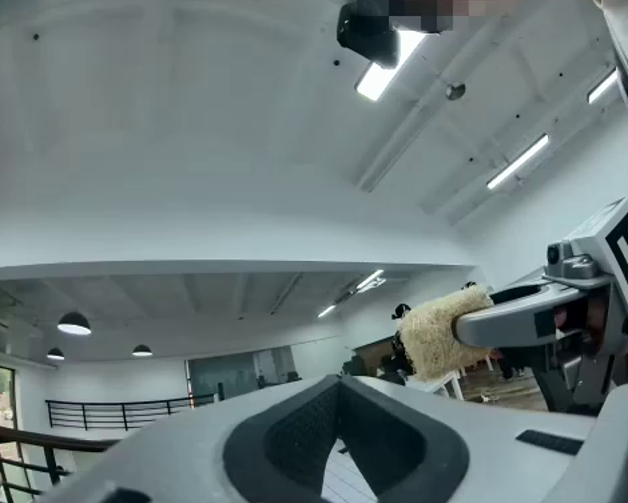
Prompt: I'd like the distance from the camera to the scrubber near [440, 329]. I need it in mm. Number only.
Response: 142

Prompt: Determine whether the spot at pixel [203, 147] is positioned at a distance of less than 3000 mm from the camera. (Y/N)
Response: Y

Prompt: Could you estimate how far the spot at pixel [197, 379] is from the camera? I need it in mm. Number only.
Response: 4521

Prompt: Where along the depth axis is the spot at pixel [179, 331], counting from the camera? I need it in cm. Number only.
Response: 469.8

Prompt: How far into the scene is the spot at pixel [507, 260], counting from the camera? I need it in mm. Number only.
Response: 3020

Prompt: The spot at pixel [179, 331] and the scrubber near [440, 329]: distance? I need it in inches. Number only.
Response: 243.9

